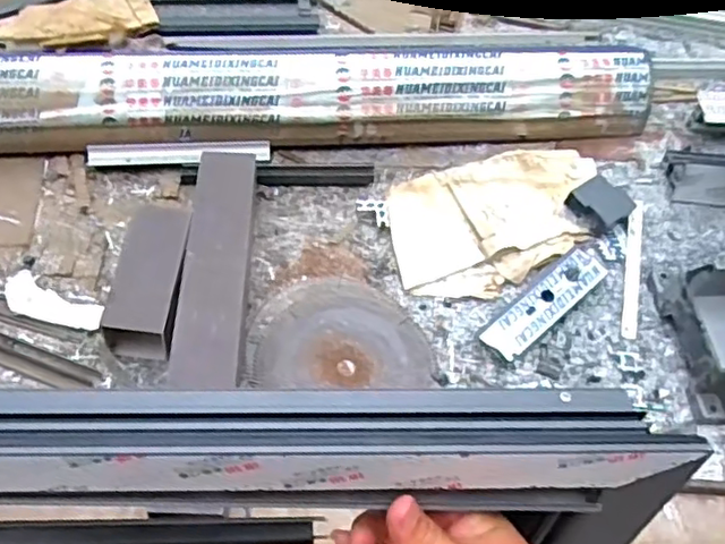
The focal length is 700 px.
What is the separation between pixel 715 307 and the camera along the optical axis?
91.9 cm

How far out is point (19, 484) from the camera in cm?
38.9

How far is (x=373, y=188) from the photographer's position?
111.3 cm

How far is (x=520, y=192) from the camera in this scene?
3.631ft

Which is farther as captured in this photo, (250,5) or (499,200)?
(250,5)

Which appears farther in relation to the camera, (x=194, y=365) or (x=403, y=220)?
(x=403, y=220)

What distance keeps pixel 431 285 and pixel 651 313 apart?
0.306 metres

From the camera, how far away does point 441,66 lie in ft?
3.614

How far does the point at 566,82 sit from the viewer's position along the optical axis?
113.0cm

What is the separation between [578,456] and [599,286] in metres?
0.666

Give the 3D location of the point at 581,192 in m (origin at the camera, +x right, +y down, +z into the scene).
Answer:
(0.333, -0.122, 1.096)

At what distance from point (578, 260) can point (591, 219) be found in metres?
0.092

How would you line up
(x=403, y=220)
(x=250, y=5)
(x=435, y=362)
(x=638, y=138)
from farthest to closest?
1. (x=250, y=5)
2. (x=638, y=138)
3. (x=403, y=220)
4. (x=435, y=362)

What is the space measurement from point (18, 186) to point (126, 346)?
0.331m

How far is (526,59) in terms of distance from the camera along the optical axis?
112.7cm

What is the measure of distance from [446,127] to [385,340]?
14.90 inches

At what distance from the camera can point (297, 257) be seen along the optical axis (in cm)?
103.6

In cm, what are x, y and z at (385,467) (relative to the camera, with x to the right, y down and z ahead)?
(1.3, 11.0, 39.7)

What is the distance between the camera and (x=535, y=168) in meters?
1.136

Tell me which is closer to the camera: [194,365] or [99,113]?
[194,365]

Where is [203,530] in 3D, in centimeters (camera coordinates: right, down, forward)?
(-13.8, 22.5, 60.3)

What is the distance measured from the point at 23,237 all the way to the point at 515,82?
77.8 cm

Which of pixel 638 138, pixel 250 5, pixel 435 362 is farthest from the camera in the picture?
pixel 250 5
